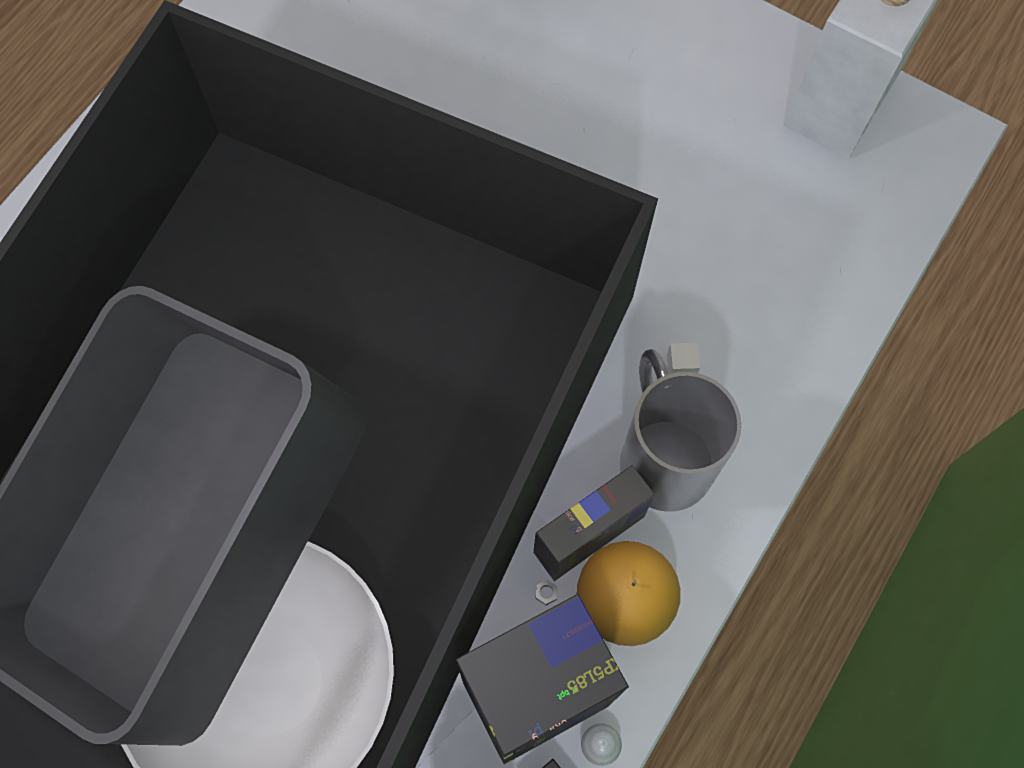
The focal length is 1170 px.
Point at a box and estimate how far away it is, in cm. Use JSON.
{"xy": [592, 522], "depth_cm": 84.2}
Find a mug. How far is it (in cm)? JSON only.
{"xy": [679, 433], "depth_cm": 93.9}
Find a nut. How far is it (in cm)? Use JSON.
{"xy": [549, 585], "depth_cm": 89.0}
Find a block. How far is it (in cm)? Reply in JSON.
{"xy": [683, 358], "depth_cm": 94.1}
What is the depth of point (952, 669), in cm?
110.2
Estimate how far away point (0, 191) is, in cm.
182.3
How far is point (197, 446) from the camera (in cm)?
84.4
